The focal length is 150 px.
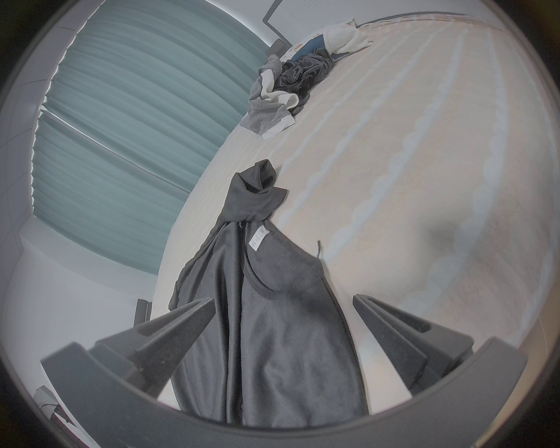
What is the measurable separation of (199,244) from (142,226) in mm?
1892

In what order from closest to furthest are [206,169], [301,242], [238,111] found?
[301,242] < [206,169] < [238,111]

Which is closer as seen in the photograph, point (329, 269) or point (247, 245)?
point (329, 269)

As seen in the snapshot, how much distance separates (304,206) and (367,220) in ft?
0.24

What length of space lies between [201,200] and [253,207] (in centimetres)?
52.7

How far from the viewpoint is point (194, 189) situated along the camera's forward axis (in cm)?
104.6

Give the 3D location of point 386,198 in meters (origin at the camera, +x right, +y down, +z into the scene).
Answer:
(0.088, -0.021, 0.107)

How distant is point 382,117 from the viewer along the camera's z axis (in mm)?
134

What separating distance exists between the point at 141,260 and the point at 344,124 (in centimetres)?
279.2

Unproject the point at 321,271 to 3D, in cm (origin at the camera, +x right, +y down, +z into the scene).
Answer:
(3.5, 3.9, 11.9)

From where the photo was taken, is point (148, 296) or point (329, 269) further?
point (148, 296)

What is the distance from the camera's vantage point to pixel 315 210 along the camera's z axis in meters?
0.16

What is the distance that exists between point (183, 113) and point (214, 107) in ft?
1.00

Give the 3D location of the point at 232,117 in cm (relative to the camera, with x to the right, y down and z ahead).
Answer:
(-46.1, -103.7, 125.6)

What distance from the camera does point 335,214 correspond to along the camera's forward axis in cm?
13.8

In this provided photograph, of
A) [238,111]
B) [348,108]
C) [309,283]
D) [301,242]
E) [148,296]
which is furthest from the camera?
[148,296]

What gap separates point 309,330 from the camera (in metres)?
0.10

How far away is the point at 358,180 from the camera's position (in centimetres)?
13.3

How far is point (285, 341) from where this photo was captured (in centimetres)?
11.2

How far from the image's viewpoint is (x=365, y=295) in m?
0.09

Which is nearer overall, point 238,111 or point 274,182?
point 274,182

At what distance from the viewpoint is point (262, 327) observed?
131 mm

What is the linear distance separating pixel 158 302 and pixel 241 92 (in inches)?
70.23
